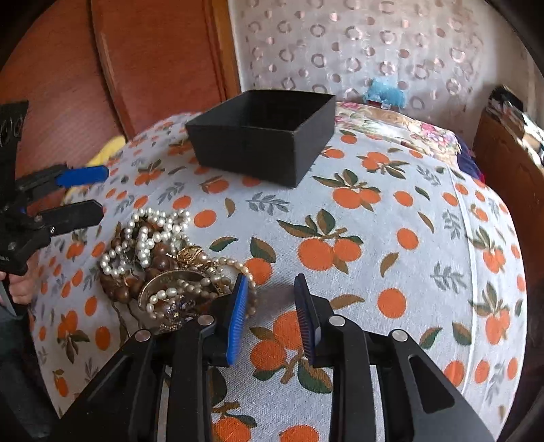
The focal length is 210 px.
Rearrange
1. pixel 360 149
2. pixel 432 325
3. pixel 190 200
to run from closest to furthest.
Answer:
pixel 432 325, pixel 190 200, pixel 360 149

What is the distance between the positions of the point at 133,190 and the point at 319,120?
9.26 inches

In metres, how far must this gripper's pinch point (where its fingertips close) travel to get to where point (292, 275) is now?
0.016

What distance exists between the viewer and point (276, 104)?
25.0 cm

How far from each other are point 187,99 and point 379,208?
119.1 cm

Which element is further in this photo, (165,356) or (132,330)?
(132,330)

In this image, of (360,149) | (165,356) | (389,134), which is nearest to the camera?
(165,356)

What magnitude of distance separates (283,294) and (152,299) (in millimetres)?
84

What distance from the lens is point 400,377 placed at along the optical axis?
0.046 meters

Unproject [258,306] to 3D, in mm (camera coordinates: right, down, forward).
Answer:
(-8, 48, 124)

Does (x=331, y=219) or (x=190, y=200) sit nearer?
(x=331, y=219)

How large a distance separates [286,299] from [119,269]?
14.1cm

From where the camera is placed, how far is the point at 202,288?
12.1cm

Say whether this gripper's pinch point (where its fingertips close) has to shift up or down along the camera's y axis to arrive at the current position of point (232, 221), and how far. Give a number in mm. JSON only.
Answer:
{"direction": "up", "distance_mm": 43}

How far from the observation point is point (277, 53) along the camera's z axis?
4.965 ft

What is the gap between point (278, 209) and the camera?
173 millimetres

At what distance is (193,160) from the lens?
0.245m

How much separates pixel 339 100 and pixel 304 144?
6.507 feet

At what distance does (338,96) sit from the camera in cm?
162.7

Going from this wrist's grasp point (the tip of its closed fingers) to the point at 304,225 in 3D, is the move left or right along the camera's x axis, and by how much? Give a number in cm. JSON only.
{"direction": "right", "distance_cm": 2.5}

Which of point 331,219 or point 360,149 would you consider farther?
point 360,149

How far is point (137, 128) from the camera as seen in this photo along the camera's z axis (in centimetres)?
74.8

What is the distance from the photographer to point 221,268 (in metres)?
0.140

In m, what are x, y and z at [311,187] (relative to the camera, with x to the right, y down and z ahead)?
(0.037, -0.038, 0.186)

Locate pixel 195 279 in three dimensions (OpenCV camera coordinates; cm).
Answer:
(-4.8, 3.2, 12.5)

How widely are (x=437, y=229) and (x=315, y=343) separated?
0.504 ft

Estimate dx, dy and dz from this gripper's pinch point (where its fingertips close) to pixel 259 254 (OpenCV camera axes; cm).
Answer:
(-0.9, -1.9, 1.9)
